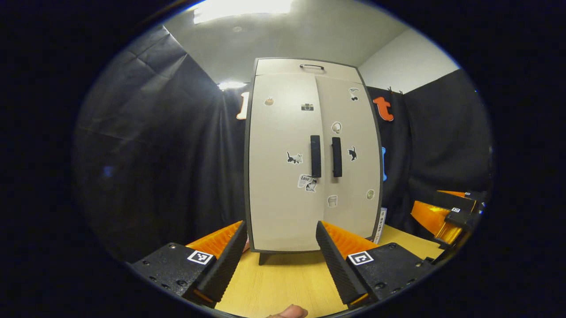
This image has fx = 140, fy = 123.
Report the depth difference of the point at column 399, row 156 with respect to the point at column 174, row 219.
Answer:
7.7 inches.
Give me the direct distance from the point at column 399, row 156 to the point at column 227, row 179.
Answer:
42.1 inches.
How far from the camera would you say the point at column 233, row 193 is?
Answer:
32.4 inches.
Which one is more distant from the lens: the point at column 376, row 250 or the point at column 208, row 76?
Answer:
The point at column 208, row 76.
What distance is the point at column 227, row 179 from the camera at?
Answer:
32.0 inches.
